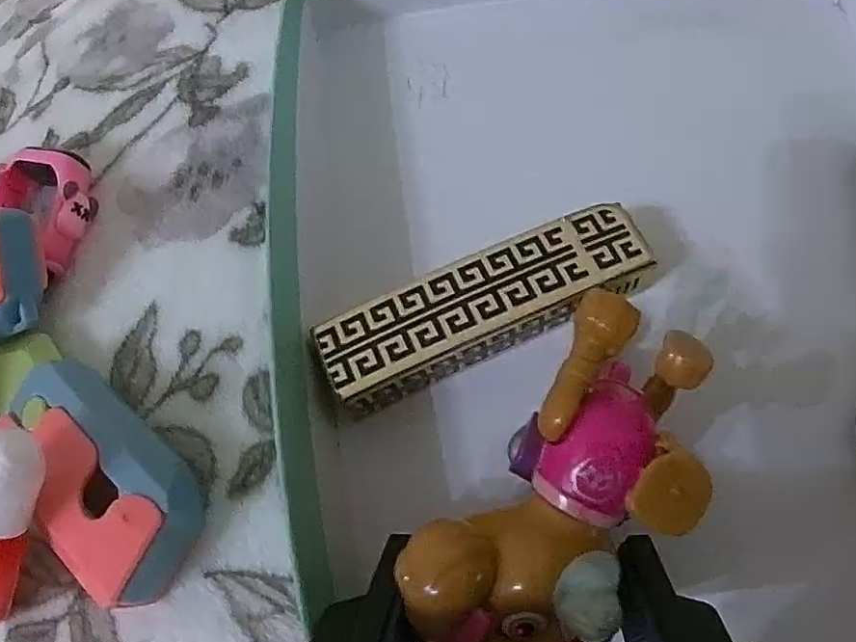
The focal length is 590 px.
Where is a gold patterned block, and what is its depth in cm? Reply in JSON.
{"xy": [488, 308], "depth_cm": 13.0}
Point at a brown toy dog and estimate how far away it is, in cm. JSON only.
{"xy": [584, 472], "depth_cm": 10.1}
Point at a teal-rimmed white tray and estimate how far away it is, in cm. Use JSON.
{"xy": [285, 222], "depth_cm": 13.1}
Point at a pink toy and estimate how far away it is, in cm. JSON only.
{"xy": [44, 202], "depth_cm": 16.5}
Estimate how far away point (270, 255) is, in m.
0.121
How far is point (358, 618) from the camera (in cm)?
9.1
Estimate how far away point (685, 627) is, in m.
0.086
